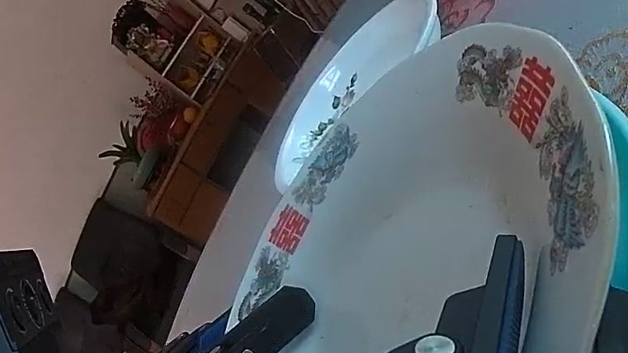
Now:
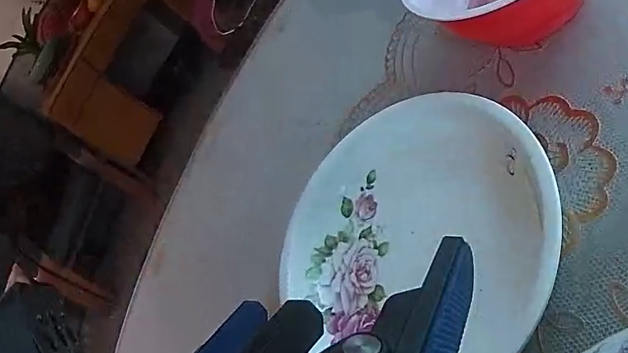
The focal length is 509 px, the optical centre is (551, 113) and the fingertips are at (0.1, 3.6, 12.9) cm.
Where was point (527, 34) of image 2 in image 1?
out of view
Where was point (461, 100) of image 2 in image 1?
[394, 5]
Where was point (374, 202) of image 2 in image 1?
[339, 105]
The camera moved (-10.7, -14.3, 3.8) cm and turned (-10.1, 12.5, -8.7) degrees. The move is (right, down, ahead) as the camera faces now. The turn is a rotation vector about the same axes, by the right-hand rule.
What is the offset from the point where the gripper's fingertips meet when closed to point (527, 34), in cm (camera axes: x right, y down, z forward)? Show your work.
Match in image 1: out of view, so can't triangulate
Estimated depth ≈ 26.2 cm
Right of the camera = (x - centre x) · depth / focal length = (527 - 551) · 26.2 / 509 = -1.2 cm
Down from the camera = (y - centre y) · depth / focal length = (34 - 113) · 26.2 / 509 = -4.1 cm
From the fingertips = (right, down, depth) - fingertips = (-1.2, -4.1, 26.2) - (0.1, 3.6, 12.9) = (-1.3, -7.7, 13.3) cm
Between the fingers? no
